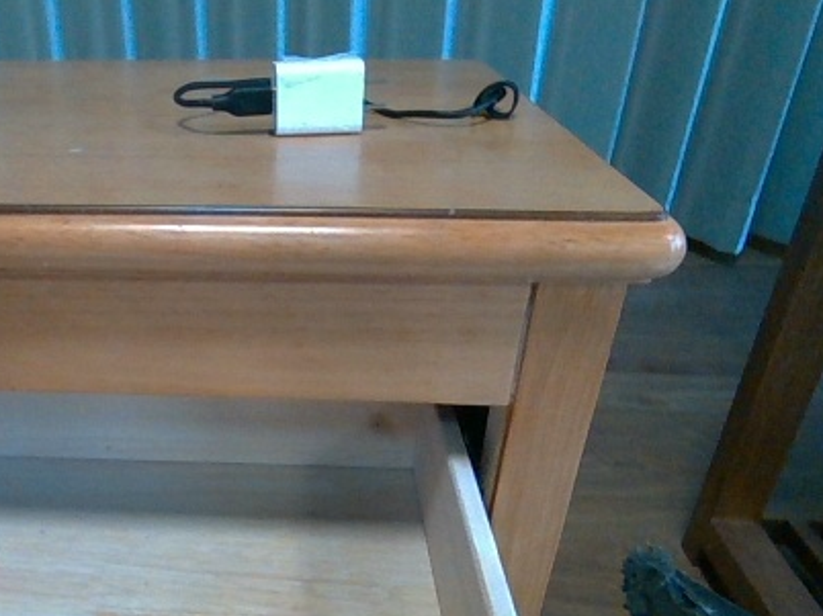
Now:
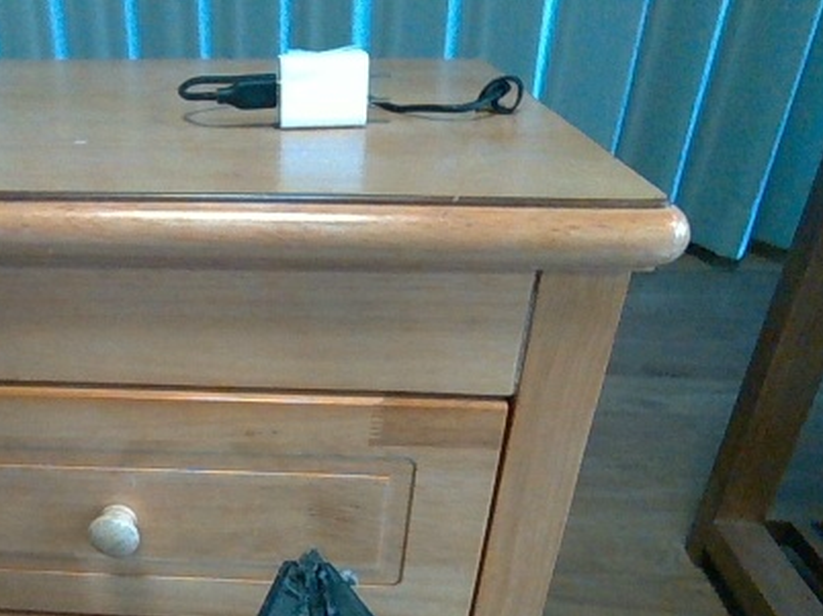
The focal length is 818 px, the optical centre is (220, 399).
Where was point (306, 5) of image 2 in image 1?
[303, 3]
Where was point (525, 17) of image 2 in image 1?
[523, 14]
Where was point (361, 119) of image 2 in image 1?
[357, 126]
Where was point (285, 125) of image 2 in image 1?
[281, 132]
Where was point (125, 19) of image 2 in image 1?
[122, 17]
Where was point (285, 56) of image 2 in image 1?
[281, 62]
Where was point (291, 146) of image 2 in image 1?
[287, 154]
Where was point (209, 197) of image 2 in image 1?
[205, 209]
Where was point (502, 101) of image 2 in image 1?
[498, 106]
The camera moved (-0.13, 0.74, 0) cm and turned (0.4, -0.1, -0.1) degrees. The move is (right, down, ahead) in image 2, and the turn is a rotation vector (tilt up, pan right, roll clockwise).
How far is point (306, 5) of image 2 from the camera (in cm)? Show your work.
Match in image 1: (303, 3)
Lens distortion: small
Without the rotation = (303, 3) rotated by (-0.4, 0.1, 0.1) degrees = (305, 10)
Shift in y = 10 - 5 = 5 px, too small to triangulate
Depth by eye ~ 144.1 cm
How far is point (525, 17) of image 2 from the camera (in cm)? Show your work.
Match in image 1: (523, 14)
Lens distortion: small
Without the rotation = (523, 14) rotated by (-0.4, 0.1, 0.1) degrees = (524, 21)
Shift in y = 21 - 17 = 4 px, too small to triangulate
Depth by eye ~ 144.6 cm
